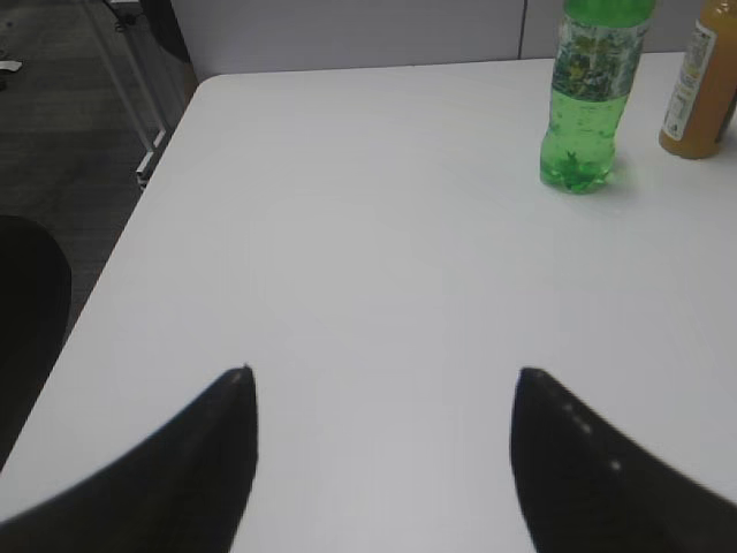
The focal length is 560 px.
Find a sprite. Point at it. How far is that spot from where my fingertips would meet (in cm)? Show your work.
Where the fingertips would meet: at (382, 413), depth ~ 12.0 cm
Sprite: at (589, 103), depth ~ 40.4 cm
Forward = object depth - fingertip depth = 40.4 - 12.0 = 28.4 cm
Right of the fingertips ~ 15.2 cm
Down from the fingertips ~ -14.4 cm
Distance = sqrt(forward**2 + right**2 + down**2) = sqrt(28.4**2 + 15.2**2 + (-14.4)**2) = 35.3 cm
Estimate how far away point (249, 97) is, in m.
0.59
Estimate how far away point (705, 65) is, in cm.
42.7
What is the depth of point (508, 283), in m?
0.40
